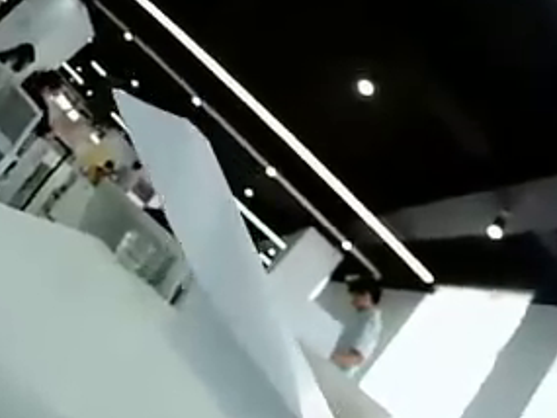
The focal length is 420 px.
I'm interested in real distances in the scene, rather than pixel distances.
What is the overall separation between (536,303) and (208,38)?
13.964ft

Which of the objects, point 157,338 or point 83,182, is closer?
point 157,338

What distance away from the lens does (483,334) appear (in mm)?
3458

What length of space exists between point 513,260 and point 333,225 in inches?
108.99

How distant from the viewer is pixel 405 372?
3961mm

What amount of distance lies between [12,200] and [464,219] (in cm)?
403.1

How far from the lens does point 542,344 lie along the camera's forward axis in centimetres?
272.0

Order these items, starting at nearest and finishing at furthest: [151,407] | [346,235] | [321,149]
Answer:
[151,407] → [321,149] → [346,235]

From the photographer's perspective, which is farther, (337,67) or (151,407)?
(337,67)

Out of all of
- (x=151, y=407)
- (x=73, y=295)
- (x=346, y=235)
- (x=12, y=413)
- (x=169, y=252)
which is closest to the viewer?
(x=12, y=413)

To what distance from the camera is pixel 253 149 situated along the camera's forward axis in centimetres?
568.1

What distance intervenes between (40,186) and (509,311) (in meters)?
4.475

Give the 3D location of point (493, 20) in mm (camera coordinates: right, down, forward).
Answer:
(1162, -1124, 1949)

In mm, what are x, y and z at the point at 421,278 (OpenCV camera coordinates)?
(1782, 857, 4895)

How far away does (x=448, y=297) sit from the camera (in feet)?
14.533

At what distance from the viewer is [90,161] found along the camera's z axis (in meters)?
4.997

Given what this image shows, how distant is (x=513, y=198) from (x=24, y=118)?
11.563 ft

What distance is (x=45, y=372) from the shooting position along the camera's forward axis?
20.3 centimetres

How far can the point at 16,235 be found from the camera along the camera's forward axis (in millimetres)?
389

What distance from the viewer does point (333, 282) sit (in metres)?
6.405

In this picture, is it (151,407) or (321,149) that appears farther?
(321,149)

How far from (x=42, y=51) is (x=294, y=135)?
4.126 meters

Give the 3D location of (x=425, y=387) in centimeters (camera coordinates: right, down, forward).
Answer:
(139.2, 172.4, 353.7)
